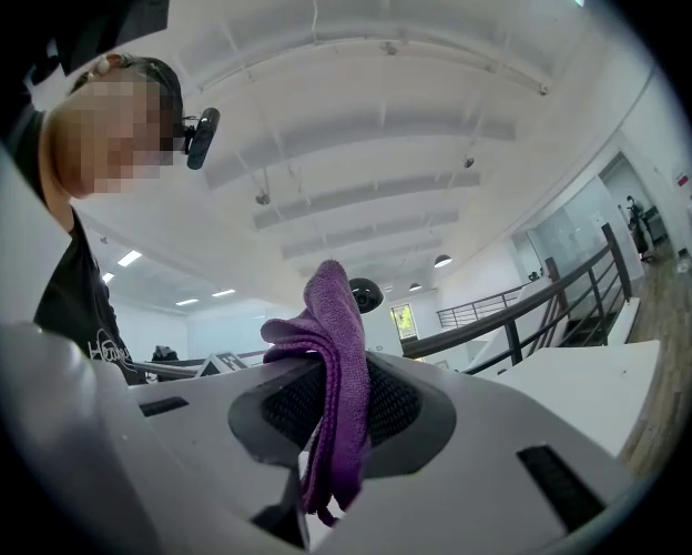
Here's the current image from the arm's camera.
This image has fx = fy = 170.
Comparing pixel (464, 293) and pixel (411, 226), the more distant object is pixel (464, 293).
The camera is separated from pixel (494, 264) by 421 cm.
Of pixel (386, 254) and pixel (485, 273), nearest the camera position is pixel (485, 273).
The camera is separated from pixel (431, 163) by 304 cm.
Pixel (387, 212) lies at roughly 450 cm from the camera.
